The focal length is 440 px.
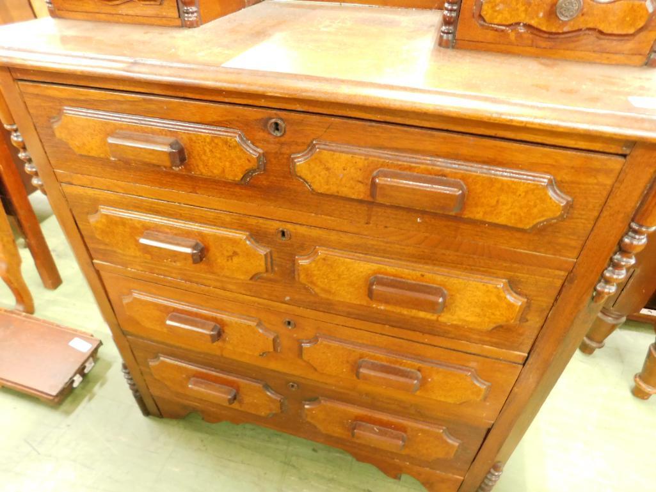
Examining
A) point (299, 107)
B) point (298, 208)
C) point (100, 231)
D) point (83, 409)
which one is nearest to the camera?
point (299, 107)

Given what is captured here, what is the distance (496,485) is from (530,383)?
60 centimetres

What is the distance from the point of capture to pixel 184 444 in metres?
1.33

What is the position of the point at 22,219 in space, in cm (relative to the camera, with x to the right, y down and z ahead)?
(-115, -10, 164)

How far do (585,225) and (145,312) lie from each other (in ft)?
3.00

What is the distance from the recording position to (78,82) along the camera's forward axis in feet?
2.31

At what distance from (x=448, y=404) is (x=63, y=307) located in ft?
5.09

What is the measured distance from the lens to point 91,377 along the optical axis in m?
1.51

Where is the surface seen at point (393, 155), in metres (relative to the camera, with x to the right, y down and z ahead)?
(0.09, -0.13, 0.63)

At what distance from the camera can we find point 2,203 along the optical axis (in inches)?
64.2

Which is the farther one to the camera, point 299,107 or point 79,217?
point 79,217

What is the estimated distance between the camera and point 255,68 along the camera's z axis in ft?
2.09

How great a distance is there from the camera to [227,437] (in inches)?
53.4

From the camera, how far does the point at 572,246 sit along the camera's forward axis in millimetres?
644

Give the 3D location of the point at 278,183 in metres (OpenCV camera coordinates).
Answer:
(-0.08, -0.10, 0.72)

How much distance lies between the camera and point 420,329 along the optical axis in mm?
824

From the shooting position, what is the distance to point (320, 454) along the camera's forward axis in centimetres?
132

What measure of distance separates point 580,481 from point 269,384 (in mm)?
949

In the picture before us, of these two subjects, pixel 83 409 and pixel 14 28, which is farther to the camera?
pixel 83 409

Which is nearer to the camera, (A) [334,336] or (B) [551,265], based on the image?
(B) [551,265]

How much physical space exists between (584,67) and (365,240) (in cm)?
42

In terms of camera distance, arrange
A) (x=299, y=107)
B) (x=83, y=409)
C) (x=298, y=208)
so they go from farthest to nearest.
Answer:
(x=83, y=409)
(x=298, y=208)
(x=299, y=107)

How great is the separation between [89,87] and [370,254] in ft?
1.76
